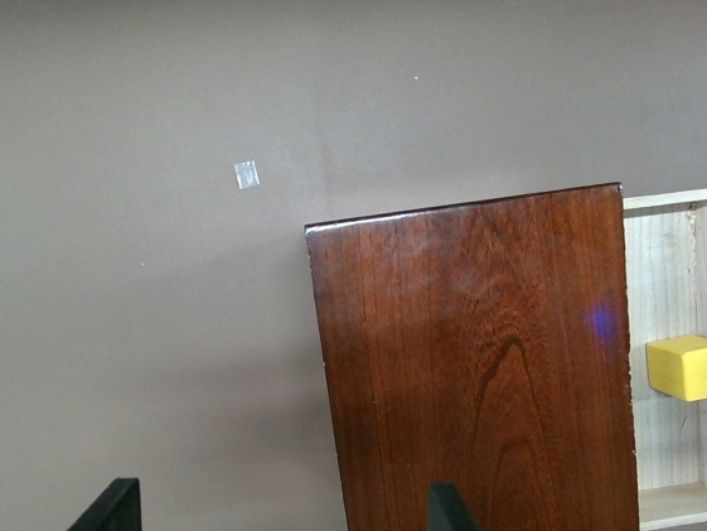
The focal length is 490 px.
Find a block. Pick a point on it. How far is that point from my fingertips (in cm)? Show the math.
Where the fingertips would meet: pixel (285, 493), depth ≈ 16.4 cm
Block: pixel (681, 362), depth ≈ 46.1 cm
Forward = object depth - fingertip depth = 46.1 - 16.4 = 29.7 cm
Right of the fingertips ≈ 35.7 cm
Down from the fingertips ≈ -1.0 cm
Distance = √(forward² + right² + down²) = √(29.7² + 35.7² + (-1.0)²) = 46.4 cm
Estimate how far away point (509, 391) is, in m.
0.406
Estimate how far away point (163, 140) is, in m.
0.571
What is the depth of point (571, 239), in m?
0.390
